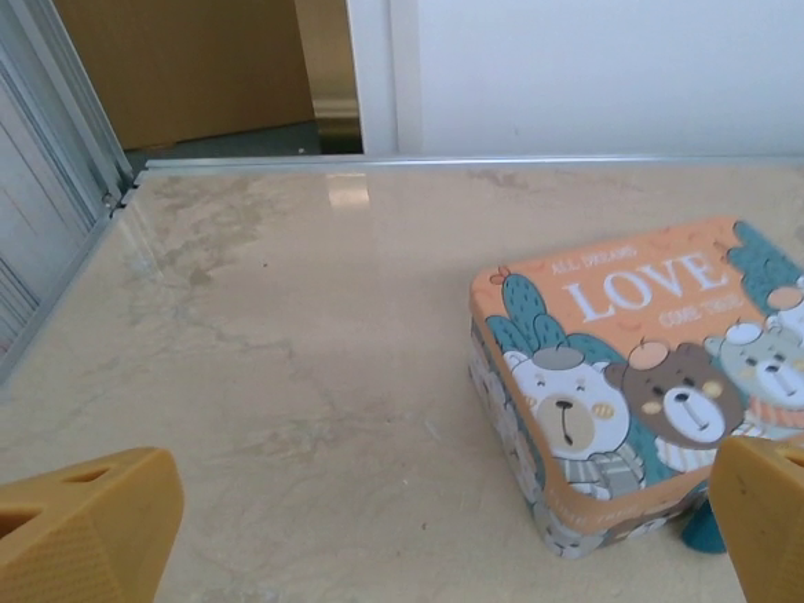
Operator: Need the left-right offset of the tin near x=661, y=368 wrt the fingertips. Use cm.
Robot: 10.0 cm to the right
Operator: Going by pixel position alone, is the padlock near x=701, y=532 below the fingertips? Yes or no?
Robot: yes
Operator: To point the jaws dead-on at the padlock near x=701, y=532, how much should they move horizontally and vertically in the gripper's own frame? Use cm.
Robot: 12.1 cm to the right, then 14.3 cm down
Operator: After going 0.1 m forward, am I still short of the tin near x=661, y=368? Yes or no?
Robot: yes
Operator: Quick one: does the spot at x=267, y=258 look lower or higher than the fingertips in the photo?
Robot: higher
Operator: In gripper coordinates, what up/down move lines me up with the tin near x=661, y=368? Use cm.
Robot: 7.3 cm down
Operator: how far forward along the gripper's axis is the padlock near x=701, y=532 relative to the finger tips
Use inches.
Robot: 3.8 in
